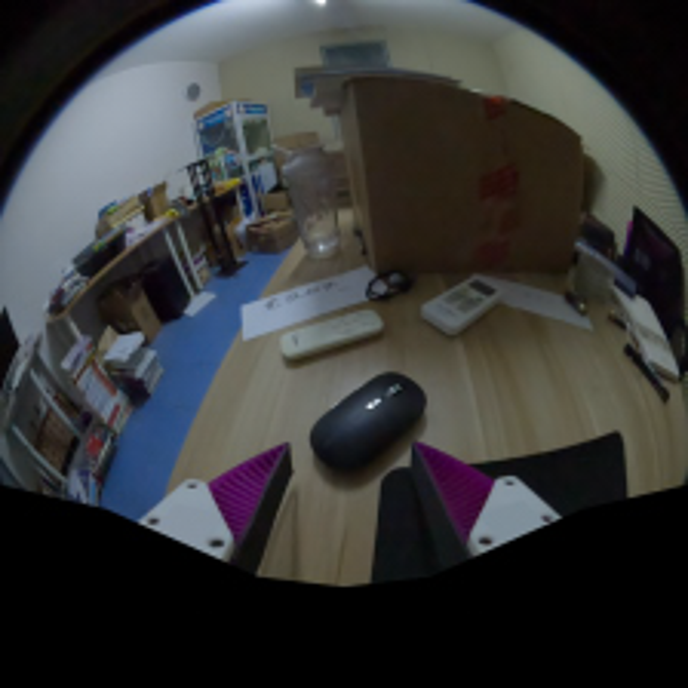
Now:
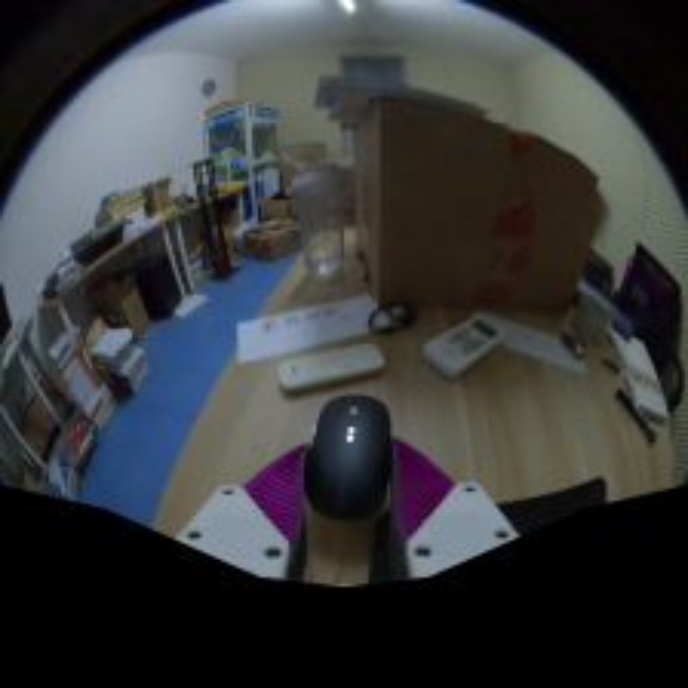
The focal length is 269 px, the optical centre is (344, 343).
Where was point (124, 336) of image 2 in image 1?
[135, 340]
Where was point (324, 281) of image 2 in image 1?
[322, 258]
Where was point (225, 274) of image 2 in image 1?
[232, 270]
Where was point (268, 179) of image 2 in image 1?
[265, 173]
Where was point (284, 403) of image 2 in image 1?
[287, 372]
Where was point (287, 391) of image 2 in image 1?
[289, 360]
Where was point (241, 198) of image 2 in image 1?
[239, 194]
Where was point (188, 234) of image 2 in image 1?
[191, 235]
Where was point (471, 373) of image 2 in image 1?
[471, 330]
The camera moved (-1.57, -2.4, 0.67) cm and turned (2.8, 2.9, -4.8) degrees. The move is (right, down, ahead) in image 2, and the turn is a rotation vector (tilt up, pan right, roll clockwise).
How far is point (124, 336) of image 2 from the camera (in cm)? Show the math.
Match in image 1: (135, 340)
Lens distortion: too large to triangulate
Depth by eye: about 111.0 cm
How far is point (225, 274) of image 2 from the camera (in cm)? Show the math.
Match in image 1: (232, 270)
Lens distortion: too large to triangulate
Depth by eye: about 228.1 cm
